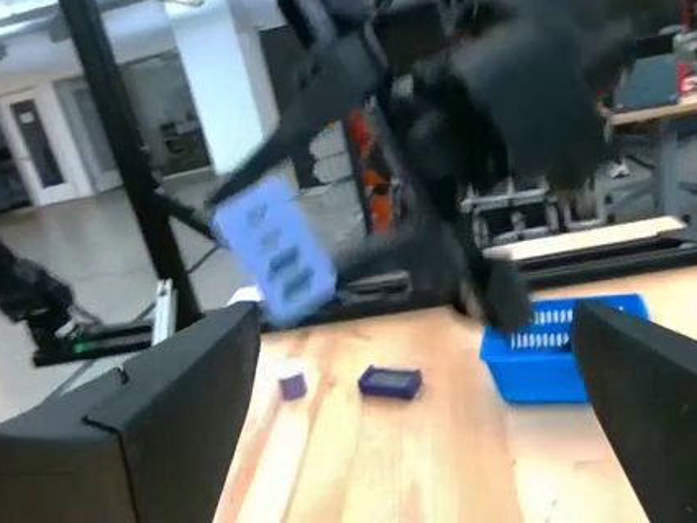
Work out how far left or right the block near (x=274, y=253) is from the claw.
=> Left 4.2 centimeters
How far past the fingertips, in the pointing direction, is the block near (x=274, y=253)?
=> 8.1 centimeters
